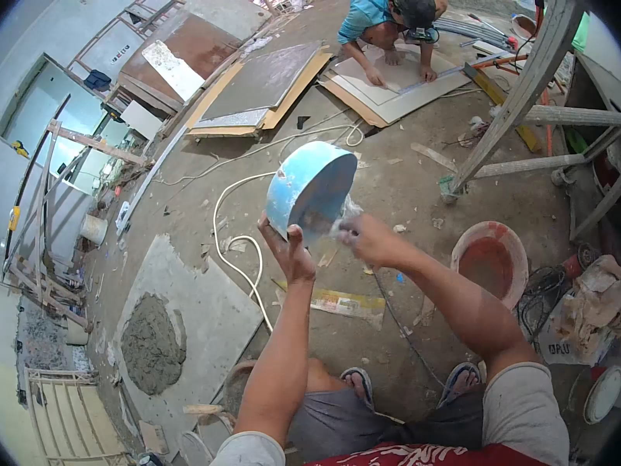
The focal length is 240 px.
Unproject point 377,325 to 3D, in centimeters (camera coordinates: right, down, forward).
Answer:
(21.2, 29.0, 69.7)

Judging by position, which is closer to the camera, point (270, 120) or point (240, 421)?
point (240, 421)

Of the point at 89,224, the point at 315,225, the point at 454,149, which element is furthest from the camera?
the point at 89,224

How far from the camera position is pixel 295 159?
11.94 inches

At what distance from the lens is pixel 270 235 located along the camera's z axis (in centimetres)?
36.4

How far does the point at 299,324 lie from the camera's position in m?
0.349

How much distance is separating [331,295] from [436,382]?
1.521ft

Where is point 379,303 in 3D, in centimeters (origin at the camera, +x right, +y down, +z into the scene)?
(22.0, 22.5, 72.1)

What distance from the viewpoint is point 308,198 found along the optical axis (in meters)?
0.415

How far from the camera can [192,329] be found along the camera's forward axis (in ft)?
3.103

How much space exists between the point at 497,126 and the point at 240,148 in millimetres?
1315

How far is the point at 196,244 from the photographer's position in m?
1.173

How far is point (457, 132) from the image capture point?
81.5 cm

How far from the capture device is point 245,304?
88.7 centimetres

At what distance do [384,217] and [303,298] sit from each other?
557 mm

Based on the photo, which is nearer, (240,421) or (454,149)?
(240,421)

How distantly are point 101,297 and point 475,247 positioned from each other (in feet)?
9.398

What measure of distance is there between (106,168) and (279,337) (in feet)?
15.858

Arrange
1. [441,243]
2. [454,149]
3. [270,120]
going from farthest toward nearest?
[270,120] → [454,149] → [441,243]

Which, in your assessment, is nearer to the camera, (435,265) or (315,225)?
(435,265)

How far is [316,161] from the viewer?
29.4cm

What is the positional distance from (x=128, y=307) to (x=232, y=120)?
145.9cm

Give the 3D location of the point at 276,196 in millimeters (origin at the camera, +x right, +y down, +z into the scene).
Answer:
(-44, -47, 307)
